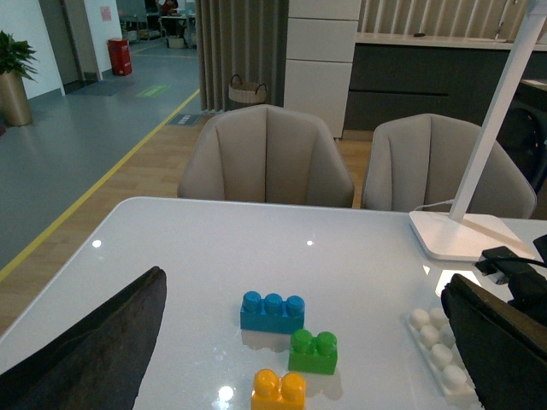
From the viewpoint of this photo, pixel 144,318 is 8.5 cm away.
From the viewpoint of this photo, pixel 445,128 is 94.0 cm away.
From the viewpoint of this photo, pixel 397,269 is 66.5 cm away.
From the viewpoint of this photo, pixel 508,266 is 43.3 cm away.
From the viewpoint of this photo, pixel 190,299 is 57.2 cm away.
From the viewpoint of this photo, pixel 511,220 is 82.8 cm away.
